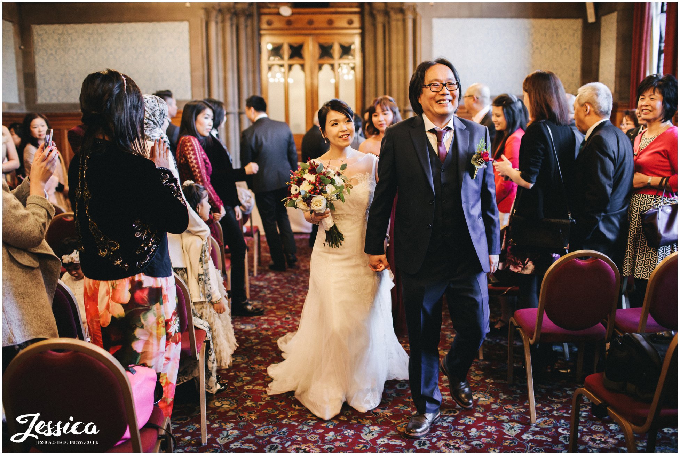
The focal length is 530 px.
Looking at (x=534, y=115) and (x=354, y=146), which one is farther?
(x=354, y=146)

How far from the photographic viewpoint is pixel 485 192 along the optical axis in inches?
104

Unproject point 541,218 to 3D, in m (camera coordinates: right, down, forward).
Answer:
(1.25, -0.05, 3.29)

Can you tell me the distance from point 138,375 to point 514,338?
2566 millimetres

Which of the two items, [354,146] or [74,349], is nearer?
[74,349]

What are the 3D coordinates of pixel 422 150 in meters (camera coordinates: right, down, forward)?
(0.39, -0.37, 2.53)

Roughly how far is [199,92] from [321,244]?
7.30 meters

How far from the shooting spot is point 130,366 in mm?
1918

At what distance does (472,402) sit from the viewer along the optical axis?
9.63 feet

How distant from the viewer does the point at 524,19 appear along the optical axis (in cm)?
945

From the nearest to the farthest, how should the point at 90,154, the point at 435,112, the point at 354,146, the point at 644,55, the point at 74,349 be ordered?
the point at 74,349
the point at 90,154
the point at 435,112
the point at 354,146
the point at 644,55

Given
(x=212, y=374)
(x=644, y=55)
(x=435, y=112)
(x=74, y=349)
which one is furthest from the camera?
(x=644, y=55)

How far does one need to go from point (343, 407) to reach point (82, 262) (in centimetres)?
162

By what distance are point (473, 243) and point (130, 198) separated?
1534mm

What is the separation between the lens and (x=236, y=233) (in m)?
4.46

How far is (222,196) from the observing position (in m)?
4.32

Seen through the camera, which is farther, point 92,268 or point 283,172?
point 283,172

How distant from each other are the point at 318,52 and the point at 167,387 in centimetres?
863

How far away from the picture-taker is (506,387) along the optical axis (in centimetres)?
316

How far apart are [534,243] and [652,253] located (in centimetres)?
76

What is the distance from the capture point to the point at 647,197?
11.1 ft

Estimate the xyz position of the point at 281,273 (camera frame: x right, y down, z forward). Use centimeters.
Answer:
(-68, 52, 607)

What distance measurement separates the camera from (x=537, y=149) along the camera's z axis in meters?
3.18
